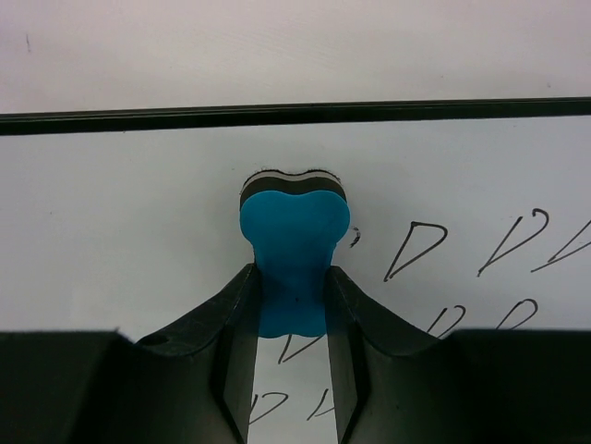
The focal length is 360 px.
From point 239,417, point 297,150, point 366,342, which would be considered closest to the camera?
point 366,342

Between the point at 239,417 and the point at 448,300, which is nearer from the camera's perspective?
the point at 239,417

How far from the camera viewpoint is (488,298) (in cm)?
17.7

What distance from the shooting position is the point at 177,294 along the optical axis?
164 mm

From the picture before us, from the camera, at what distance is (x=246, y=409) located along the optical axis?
0.339 ft

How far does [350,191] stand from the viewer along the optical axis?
0.146 meters

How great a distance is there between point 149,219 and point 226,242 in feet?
0.105

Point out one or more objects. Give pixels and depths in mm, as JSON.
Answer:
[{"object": "blue eraser", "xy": [294, 253], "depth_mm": 135}]

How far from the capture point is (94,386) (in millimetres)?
34

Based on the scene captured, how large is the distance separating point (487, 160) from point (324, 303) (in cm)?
8.5

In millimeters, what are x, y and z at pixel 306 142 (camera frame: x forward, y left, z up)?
(134, -5, 29)

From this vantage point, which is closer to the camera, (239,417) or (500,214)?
(239,417)

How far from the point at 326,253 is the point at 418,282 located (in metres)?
0.060

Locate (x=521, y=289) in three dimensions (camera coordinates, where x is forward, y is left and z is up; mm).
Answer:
(176, -111, -34)

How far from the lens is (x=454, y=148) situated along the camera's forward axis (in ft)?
0.452

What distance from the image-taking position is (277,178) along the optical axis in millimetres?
136

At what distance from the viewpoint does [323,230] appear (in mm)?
131

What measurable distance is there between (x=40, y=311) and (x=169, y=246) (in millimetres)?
71
